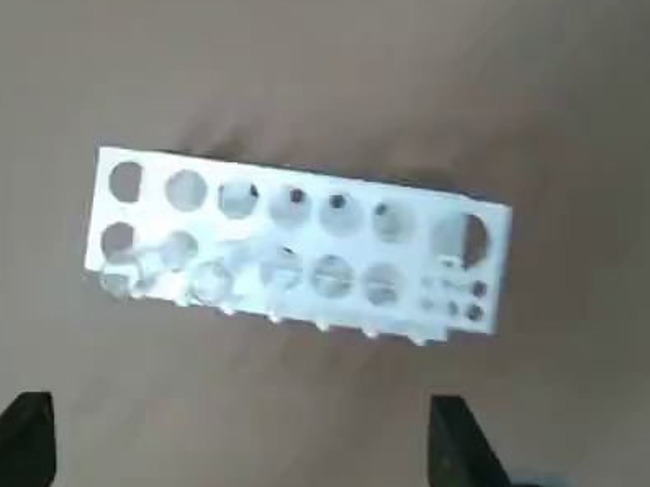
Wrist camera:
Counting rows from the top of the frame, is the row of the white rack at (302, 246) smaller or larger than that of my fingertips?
The row number is smaller for the white rack at (302, 246).

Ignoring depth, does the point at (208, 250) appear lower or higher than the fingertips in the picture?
The point at (208, 250) is higher in the picture.

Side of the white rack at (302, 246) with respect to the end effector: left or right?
For the white rack at (302, 246), it's right.

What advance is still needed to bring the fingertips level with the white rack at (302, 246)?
Roughly 19 centimeters ahead of the tips.

